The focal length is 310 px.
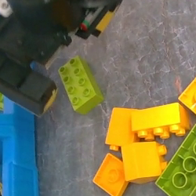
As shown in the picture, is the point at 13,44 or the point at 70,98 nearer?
the point at 13,44

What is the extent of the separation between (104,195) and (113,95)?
0.106 metres

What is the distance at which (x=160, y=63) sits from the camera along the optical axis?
0.333 metres

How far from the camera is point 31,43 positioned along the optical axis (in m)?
0.246

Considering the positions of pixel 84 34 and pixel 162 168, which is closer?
pixel 84 34

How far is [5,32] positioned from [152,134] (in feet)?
0.516

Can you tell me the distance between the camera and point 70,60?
37.7 centimetres

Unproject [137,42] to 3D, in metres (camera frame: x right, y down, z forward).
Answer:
(0.047, -0.065, 0.359)

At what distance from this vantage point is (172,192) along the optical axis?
0.269 metres

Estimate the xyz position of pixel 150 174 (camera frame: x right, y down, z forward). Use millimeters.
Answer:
(47, 67, 277)

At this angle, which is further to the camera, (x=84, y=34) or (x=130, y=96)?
(x=130, y=96)

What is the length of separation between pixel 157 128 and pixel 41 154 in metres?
0.160

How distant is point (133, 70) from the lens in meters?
0.349

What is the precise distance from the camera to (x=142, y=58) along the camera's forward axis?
0.348m

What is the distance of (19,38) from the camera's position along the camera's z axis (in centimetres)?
24.9

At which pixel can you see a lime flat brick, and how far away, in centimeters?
(194, 164), 27.0 centimeters

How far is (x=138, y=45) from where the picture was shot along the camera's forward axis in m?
0.356

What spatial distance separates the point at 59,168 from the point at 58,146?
0.082 feet
